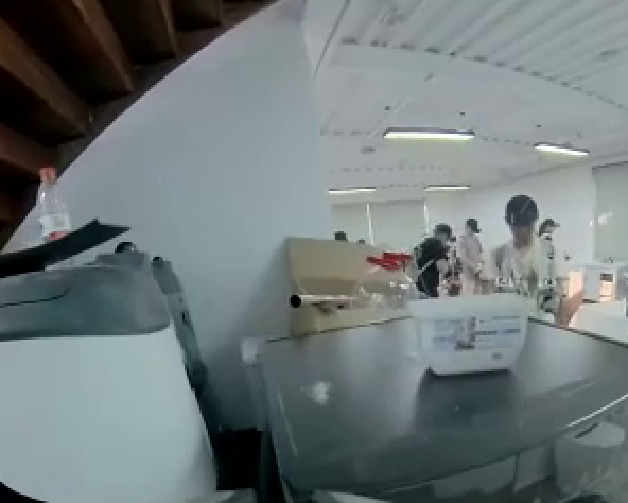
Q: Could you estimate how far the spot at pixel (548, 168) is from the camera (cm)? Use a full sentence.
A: The spot at pixel (548, 168) is at a depth of 498.9 centimeters.
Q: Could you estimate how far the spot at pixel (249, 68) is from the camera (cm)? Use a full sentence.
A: The spot at pixel (249, 68) is at a depth of 160.1 centimeters.
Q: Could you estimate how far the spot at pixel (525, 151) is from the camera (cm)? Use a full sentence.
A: The spot at pixel (525, 151) is at a depth of 482.7 centimeters.
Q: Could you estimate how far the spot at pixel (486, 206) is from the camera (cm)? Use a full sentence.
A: The spot at pixel (486, 206) is at a depth of 540.4 centimeters.
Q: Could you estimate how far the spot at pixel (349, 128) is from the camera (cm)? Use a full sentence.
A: The spot at pixel (349, 128) is at a depth of 393.1 centimeters.
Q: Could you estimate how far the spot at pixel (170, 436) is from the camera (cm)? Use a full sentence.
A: The spot at pixel (170, 436) is at a depth of 34.8 centimeters.
